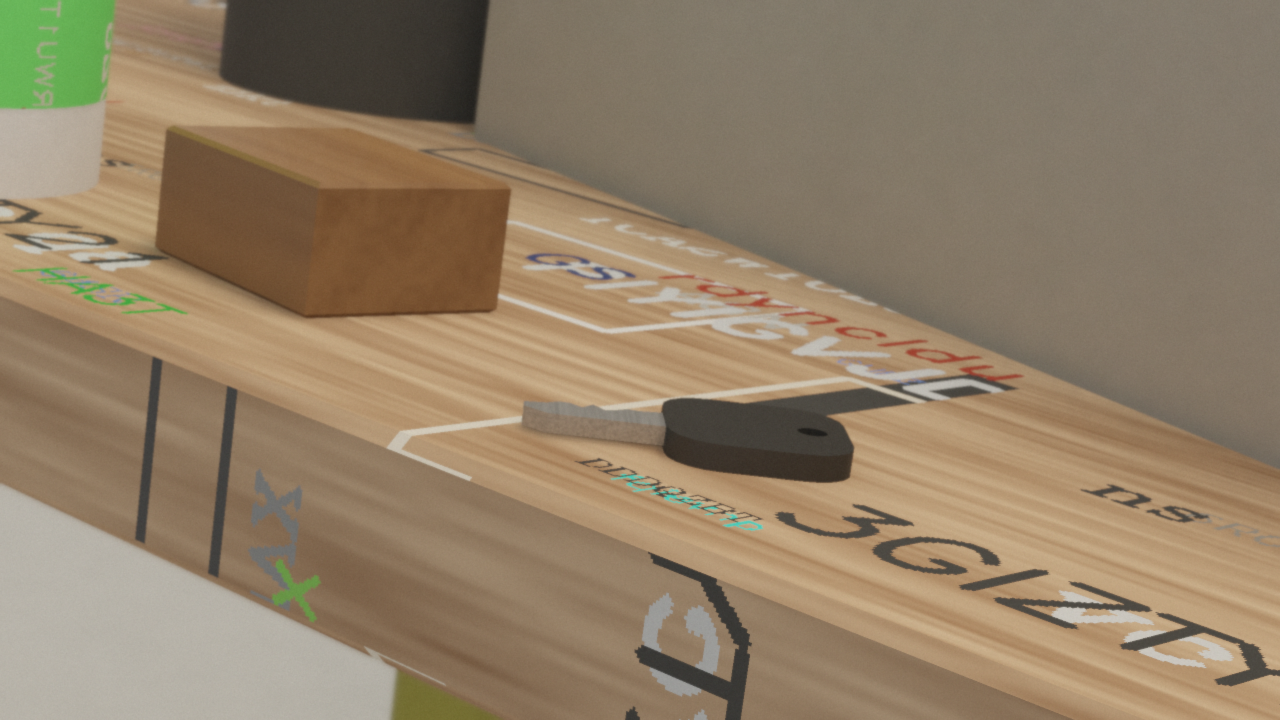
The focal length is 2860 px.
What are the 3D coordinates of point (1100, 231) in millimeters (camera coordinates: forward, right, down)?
(431, 69, -19)

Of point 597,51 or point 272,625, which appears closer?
point 597,51

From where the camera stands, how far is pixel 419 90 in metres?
0.61

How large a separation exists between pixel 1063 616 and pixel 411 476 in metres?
0.09

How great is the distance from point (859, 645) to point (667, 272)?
0.599 feet

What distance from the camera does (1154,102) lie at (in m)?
0.42

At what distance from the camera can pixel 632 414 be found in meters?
0.37

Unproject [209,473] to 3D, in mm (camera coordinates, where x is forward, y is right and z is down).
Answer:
(380, -57, 15)

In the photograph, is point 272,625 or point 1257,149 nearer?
point 1257,149

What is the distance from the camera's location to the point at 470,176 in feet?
1.41

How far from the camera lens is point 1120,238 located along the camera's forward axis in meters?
0.43

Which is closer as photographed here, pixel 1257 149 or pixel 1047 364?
pixel 1257 149

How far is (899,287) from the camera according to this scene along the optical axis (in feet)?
1.55

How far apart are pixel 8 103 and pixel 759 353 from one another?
0.13 m

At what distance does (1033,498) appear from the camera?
0.37 metres

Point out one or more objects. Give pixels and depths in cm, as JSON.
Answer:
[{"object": "key", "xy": [715, 435], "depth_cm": 36.1}]

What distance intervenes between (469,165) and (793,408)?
182 millimetres

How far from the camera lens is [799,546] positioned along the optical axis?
33.0cm
